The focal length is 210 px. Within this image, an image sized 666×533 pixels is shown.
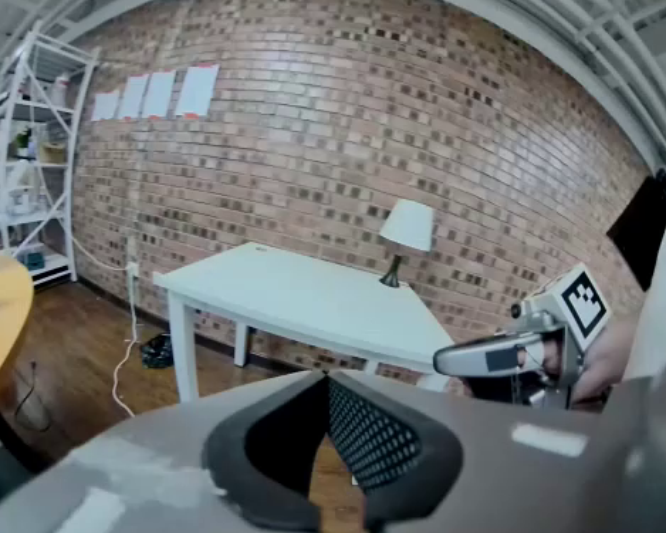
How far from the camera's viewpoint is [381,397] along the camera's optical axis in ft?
0.262

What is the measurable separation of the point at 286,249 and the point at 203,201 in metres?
0.528

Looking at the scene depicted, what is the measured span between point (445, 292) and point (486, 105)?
0.978m

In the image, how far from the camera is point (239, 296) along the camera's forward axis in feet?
1.644

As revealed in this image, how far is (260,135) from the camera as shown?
0.910 meters

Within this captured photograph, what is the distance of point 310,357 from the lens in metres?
1.205

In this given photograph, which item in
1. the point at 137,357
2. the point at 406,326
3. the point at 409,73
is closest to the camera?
the point at 406,326

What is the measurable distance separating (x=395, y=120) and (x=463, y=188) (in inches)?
17.81

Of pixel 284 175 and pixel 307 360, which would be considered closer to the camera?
pixel 284 175

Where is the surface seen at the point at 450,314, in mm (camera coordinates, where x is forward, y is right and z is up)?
(1068, 632, -258)

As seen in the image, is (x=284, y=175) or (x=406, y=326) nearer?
(x=406, y=326)

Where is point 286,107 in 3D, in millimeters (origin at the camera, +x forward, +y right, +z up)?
(870, -215, 764)

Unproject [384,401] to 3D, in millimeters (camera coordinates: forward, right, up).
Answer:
(76, 21, -53)

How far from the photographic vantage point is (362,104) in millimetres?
853

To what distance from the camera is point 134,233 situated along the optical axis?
107.2 centimetres

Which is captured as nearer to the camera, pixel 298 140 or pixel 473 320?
pixel 298 140

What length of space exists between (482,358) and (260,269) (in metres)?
0.674

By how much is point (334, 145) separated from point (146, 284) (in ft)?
4.777

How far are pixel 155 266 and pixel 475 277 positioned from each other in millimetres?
1868

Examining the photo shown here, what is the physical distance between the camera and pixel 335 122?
88.2 centimetres

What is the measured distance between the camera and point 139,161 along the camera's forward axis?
0.955 metres

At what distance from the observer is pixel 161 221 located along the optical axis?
3.416 feet

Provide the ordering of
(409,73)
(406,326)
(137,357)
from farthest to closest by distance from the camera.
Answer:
1. (137,357)
2. (409,73)
3. (406,326)
